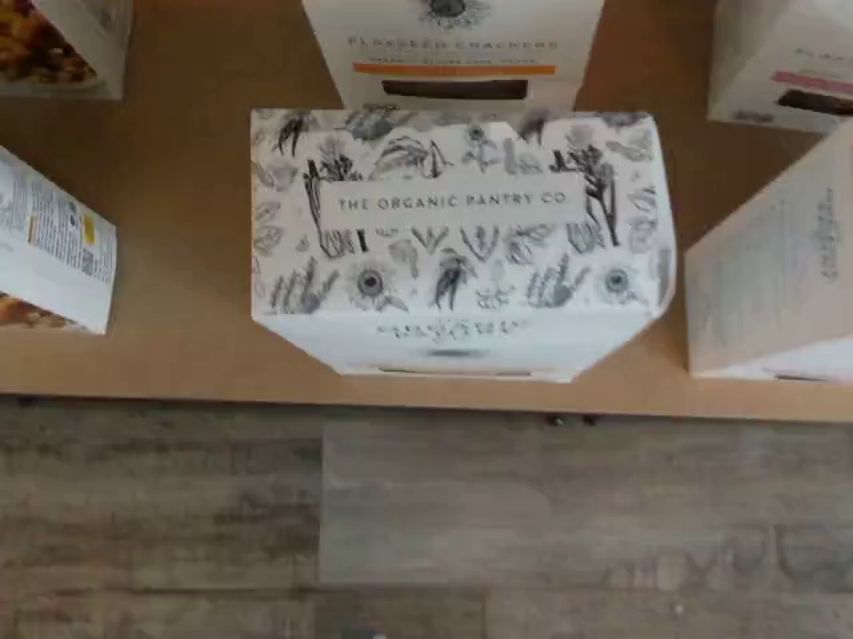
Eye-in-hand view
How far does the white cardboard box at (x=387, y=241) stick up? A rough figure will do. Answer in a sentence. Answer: It stands 19 cm high.
